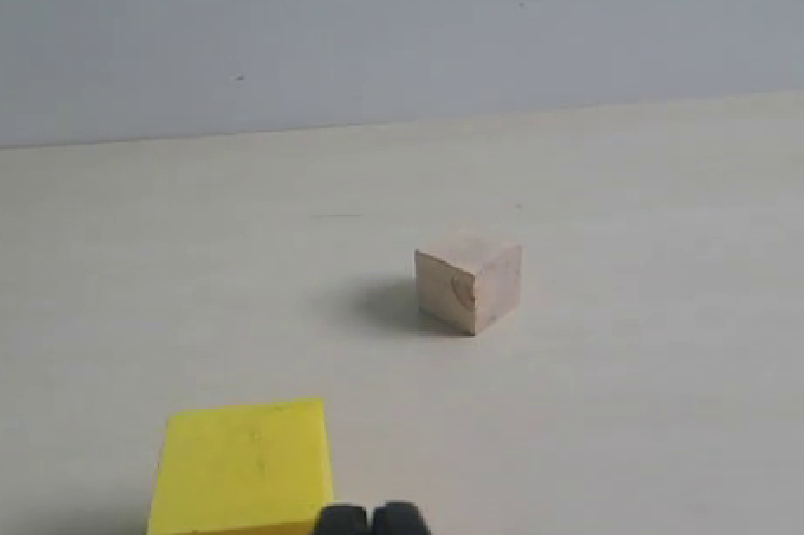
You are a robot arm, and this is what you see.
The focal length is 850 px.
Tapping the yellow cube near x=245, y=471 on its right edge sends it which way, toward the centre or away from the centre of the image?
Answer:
Away from the centre.
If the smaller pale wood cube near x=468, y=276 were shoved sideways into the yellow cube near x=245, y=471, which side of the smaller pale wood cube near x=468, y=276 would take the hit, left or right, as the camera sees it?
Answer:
Left.
